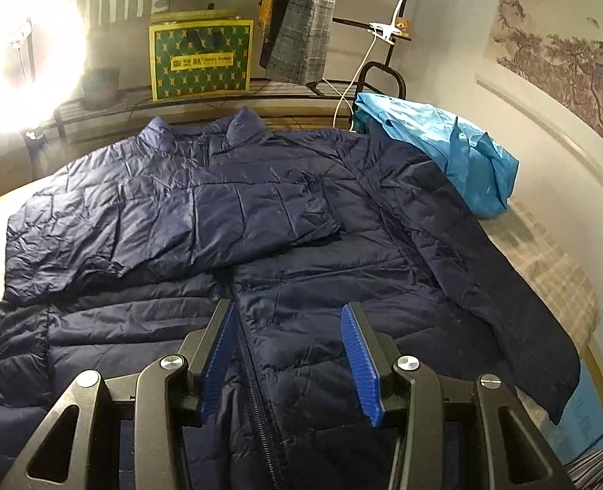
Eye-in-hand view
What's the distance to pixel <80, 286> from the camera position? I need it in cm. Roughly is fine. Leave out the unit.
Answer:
23
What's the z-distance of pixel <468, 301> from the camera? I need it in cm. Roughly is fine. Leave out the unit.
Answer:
28
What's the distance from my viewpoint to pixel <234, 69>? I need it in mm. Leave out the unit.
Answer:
805
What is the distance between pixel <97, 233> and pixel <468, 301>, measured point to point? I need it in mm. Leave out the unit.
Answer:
434
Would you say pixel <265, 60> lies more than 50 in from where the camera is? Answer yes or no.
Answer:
no
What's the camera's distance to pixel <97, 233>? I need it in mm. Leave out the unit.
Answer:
283
